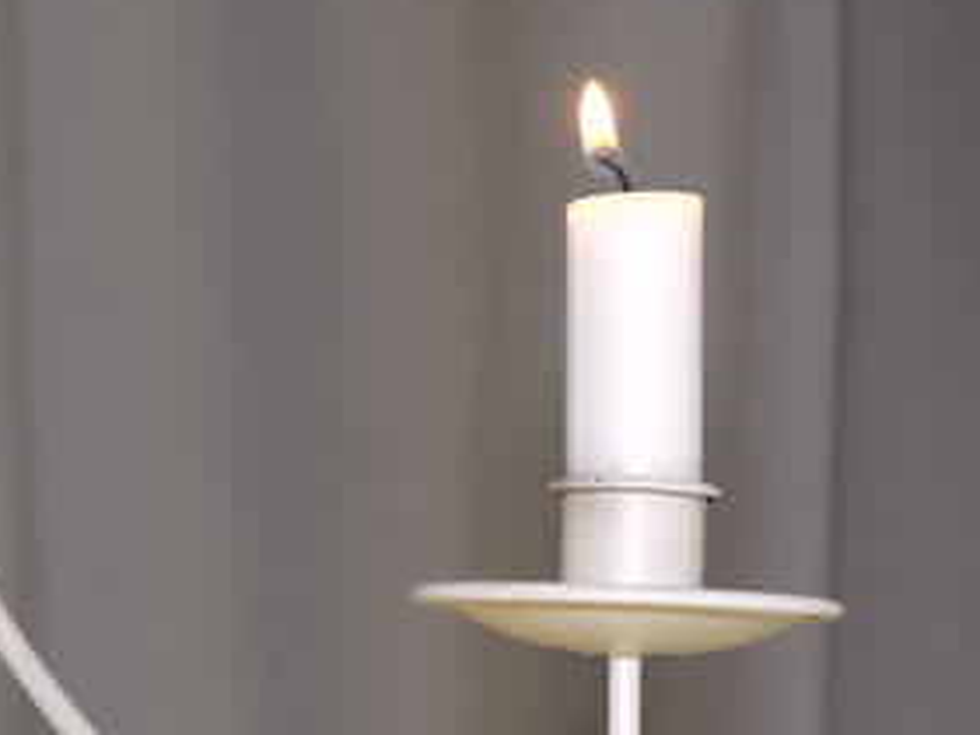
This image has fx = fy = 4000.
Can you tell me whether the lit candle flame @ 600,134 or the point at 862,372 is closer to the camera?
The closer one is the lit candle flame @ 600,134.
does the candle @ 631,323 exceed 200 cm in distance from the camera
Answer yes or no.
No
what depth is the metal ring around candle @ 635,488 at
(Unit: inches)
Around 25.2 in.
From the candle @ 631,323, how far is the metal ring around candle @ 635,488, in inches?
That's roughly 1.2 in.
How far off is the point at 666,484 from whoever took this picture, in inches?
25.3 in or so.
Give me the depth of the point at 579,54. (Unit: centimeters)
That's 85.8 cm.
